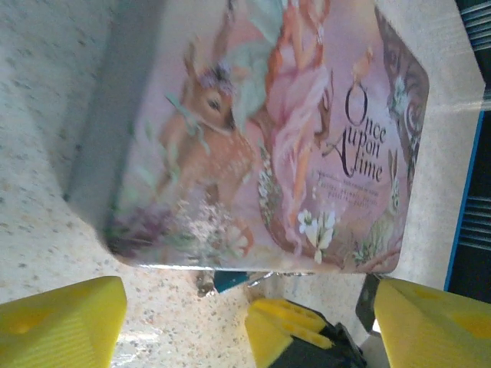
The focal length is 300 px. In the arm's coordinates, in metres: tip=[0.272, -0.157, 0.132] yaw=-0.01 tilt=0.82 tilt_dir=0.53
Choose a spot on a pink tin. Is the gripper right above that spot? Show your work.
Pink tin: at (261, 130)
Going straight down, the gripper lands at: (190, 263)
Error right in the picture ≈ 0.037 m
Error up in the picture ≈ 0.054 m
Picture right, in the arm's axes = (cos(yaw), sin(yaw)) = (cos(-0.01), sin(-0.01)) = (1.000, -0.010)
Picture up, in the arm's axes = (-sin(yaw), cos(yaw)) = (0.010, 1.000)
Move = error right × picture right + error up × picture up = 0.037 × (1.000, -0.010) + 0.054 × (0.010, 1.000) = (0.038, 0.054) m
Target = tip + move = (0.272, -0.157) + (0.038, 0.054) = (0.310, -0.103) m
Distance to move = √(0.038² + 0.054²) = 0.066 m
Lined up (within 0.02 m)? 0.066 ≥ 0.02, so no
